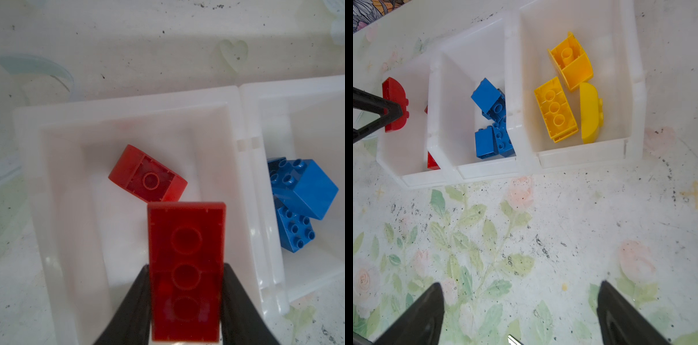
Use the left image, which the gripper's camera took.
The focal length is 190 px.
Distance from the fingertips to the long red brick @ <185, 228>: 33mm.
